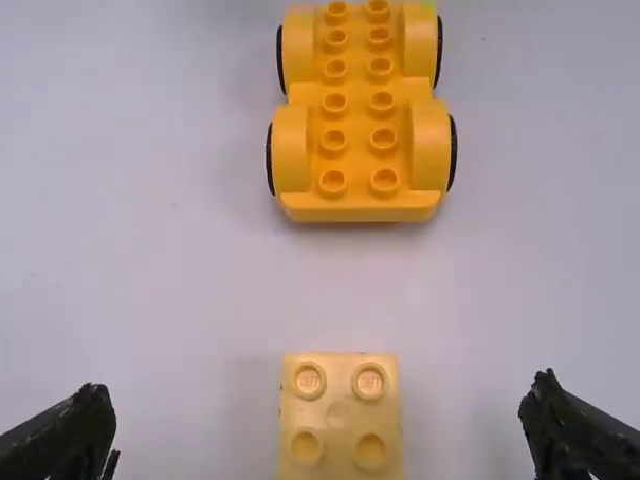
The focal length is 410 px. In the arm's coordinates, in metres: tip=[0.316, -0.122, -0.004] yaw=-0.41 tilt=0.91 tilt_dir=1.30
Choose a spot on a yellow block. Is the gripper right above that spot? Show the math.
Yellow block: at (340, 399)
Spot straight below the gripper: (321, 412)
Error right in the image ≈ 0.005 m
Error up in the image ≈ 0.003 m
Image right, in the arm's axes = (cos(yaw), sin(yaw)) = (cos(-0.41), sin(-0.41)) = (0.917, -0.399)
Image up, in the arm's axes = (-sin(yaw), cos(yaw)) = (0.399, 0.917)
Move = error right · image right + error up · image up = 0.005 · (0.917, -0.399) + 0.003 · (0.399, 0.917) = (0.006, 0.001) m
New position = tip + move = (0.316, -0.122) + (0.006, 0.001) = (0.322, -0.121) m
Length of the move = √(0.006² + 0.001²) = 0.006 m
Lined up (within 0.02 m)? 0.006 < 0.02, so yes
